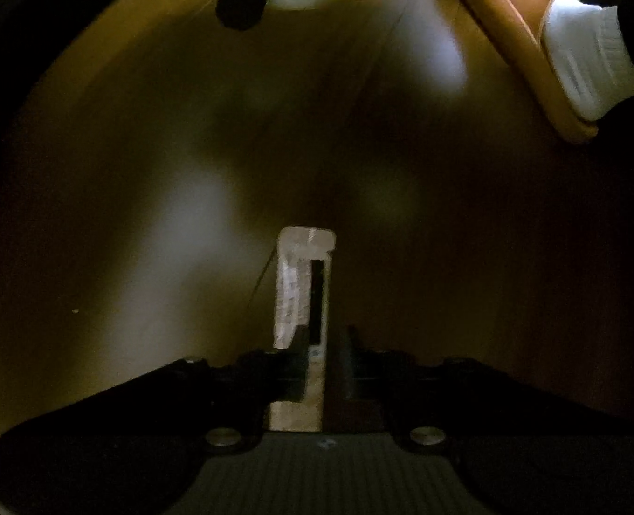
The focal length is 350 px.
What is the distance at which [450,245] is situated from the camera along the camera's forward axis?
19.7 centimetres

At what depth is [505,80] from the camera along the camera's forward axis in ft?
0.804

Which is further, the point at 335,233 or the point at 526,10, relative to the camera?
the point at 526,10

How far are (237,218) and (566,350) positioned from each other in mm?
242

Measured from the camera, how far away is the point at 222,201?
0.176 metres

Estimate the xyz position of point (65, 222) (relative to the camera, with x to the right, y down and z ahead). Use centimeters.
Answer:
(-14.0, -1.9, 15.6)

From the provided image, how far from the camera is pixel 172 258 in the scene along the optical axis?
0.165m

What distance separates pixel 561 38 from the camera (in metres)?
0.203

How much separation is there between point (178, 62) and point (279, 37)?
7.1 centimetres

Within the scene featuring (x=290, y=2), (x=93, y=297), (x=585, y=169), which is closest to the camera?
(x=93, y=297)

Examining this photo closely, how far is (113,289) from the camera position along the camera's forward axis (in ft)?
0.512

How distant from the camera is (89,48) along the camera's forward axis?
0.583 ft

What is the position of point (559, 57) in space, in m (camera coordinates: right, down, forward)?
(0.213, -0.176, 0.214)

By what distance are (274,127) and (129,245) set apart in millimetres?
104

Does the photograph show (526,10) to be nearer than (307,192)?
No

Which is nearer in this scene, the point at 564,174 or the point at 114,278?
the point at 114,278

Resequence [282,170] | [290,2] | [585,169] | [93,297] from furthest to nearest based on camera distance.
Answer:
[585,169] > [290,2] > [282,170] > [93,297]

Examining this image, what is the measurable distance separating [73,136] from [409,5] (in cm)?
28.5

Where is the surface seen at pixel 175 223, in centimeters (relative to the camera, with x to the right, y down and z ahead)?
(-7.3, -1.7, 16.9)

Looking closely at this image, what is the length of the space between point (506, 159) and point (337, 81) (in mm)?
135

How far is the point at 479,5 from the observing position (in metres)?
0.242

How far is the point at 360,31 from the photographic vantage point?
222 millimetres

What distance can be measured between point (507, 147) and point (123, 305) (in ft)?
0.894
